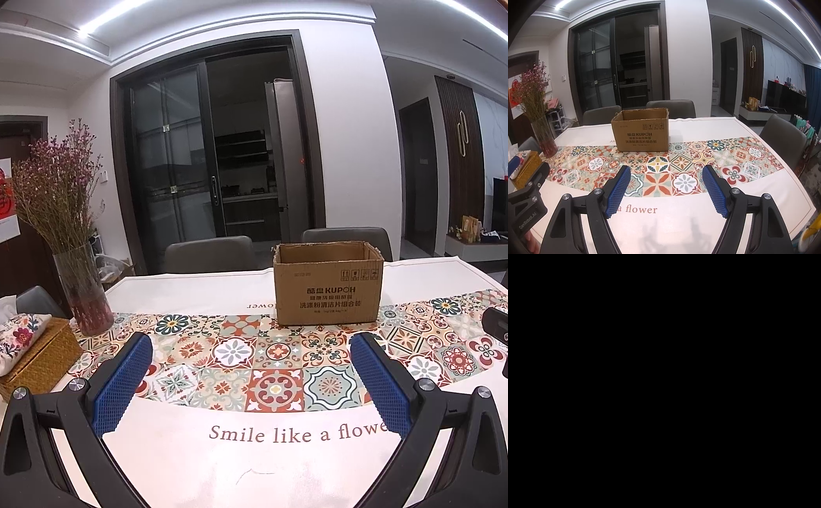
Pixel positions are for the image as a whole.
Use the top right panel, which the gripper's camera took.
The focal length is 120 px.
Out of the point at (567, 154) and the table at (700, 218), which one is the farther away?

the point at (567, 154)

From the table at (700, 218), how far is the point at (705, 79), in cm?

158.9 cm

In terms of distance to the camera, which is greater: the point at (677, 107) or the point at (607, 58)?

the point at (607, 58)

